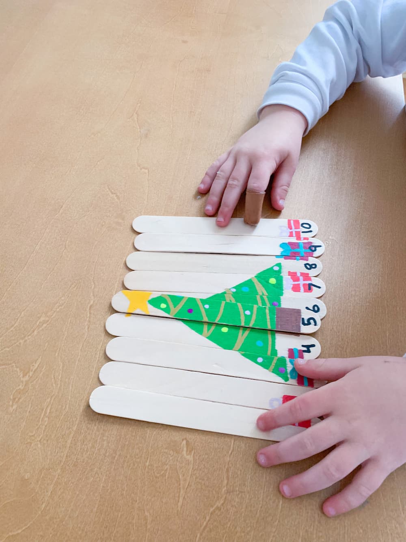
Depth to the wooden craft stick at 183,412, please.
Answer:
15.4 inches from the camera.
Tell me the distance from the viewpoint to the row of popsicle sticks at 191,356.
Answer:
Close to 16.2 inches.
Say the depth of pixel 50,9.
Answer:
Roughly 25.6 inches from the viewpoint.
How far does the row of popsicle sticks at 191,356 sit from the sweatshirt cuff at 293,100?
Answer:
Just about 9.6 inches.
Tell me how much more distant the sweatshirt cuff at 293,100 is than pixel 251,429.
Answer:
The sweatshirt cuff at 293,100 sits 5.2 inches further back.
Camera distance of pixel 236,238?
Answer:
Roughly 18.4 inches from the viewpoint.
